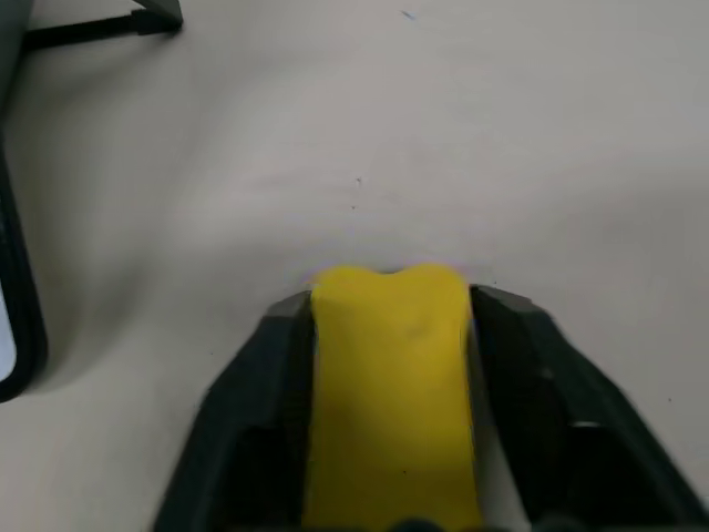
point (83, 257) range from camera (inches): 4
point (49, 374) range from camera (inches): 4
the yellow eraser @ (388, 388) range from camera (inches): 3
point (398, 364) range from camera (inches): 4
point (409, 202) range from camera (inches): 5
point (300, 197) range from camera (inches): 5
